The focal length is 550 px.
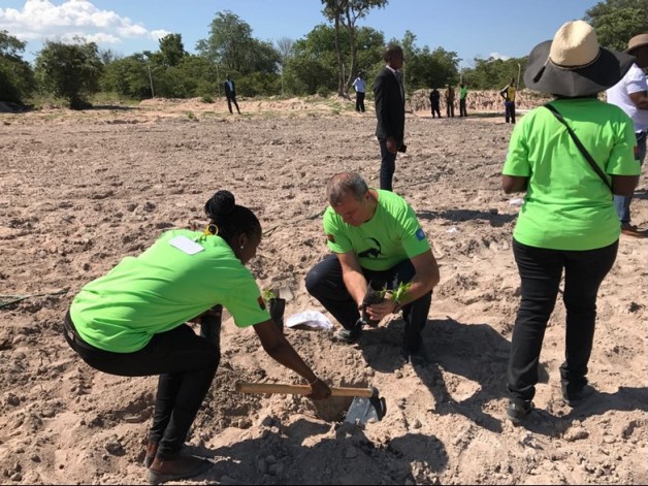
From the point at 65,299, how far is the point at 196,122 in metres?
13.0

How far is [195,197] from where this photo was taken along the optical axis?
21.0ft

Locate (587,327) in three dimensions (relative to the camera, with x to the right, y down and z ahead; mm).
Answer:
(1135, 364, 2345)

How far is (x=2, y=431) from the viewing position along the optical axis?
253 cm

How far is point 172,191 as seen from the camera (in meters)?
6.67

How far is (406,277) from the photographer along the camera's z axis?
2.93 metres

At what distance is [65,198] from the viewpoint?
6.30m

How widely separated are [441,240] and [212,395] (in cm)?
263

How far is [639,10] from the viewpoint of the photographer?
2.19m

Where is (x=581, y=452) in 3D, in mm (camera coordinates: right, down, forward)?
(1068, 869, 2261)

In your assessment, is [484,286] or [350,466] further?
[484,286]

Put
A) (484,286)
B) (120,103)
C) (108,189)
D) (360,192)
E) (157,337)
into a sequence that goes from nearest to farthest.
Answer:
(157,337), (360,192), (484,286), (108,189), (120,103)

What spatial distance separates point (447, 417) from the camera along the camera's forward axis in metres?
2.55

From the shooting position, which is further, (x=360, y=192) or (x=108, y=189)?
(x=108, y=189)

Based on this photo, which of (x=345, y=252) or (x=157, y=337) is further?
(x=345, y=252)

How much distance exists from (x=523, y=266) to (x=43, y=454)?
7.22 feet

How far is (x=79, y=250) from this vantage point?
4.68 m

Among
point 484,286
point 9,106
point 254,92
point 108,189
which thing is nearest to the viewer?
point 484,286

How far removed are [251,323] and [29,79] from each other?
29.8m

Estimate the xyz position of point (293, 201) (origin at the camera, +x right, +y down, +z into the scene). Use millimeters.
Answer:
(-348, -472, 6235)

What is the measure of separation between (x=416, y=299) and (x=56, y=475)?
179 cm

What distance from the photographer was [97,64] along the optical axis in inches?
1042

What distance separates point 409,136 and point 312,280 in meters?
9.50
